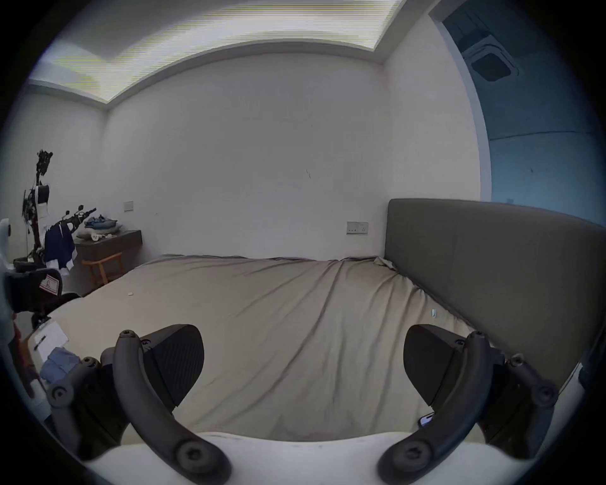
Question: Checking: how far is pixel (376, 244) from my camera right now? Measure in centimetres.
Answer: 140.8 centimetres

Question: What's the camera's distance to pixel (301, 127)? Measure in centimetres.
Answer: 118.2 centimetres

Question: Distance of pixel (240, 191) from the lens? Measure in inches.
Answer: 50.4 inches

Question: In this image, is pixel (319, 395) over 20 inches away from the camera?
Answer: No

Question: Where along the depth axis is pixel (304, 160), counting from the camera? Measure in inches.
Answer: 49.1 inches

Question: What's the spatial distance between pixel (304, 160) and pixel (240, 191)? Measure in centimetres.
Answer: 53.0 centimetres

